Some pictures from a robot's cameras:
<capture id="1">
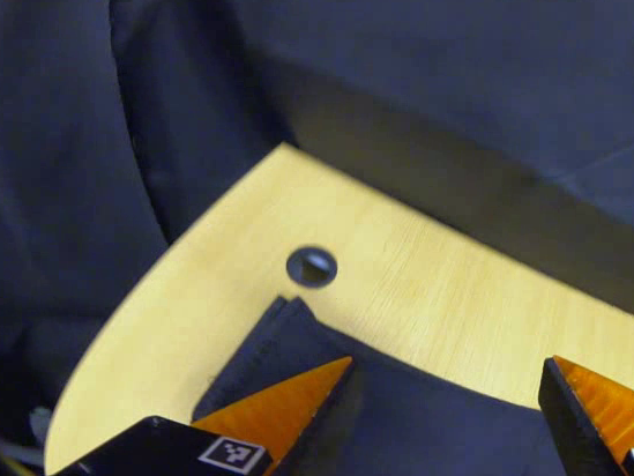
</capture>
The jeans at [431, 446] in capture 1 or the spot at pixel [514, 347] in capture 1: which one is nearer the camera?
jeans at [431, 446] in capture 1
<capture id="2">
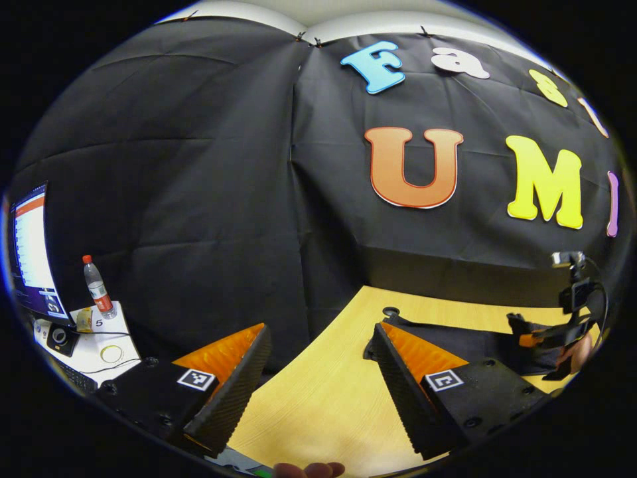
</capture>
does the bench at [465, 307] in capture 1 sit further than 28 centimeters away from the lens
Yes.
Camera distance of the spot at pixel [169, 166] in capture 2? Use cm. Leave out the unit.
45.6
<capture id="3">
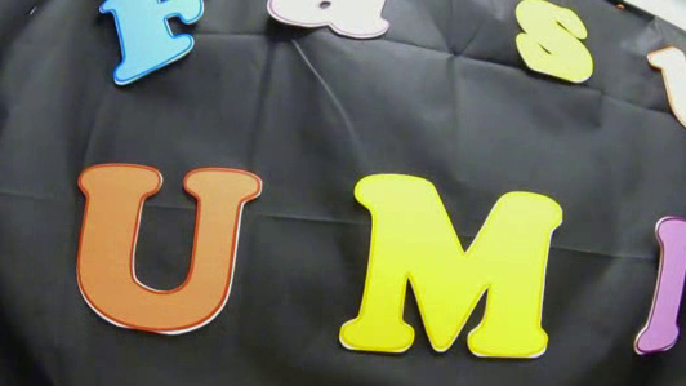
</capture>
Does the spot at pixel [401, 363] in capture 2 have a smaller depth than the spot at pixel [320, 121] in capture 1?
Yes.
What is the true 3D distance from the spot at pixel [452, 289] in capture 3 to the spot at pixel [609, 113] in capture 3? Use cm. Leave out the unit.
51.6
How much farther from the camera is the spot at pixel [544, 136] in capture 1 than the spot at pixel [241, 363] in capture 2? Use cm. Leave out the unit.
15.8
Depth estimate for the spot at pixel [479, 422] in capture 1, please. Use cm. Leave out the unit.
30.9
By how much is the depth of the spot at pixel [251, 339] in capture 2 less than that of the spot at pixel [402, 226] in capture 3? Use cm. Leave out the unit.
45.6
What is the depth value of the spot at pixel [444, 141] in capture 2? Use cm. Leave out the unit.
48.4
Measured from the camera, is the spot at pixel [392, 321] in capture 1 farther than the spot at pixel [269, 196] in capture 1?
No.
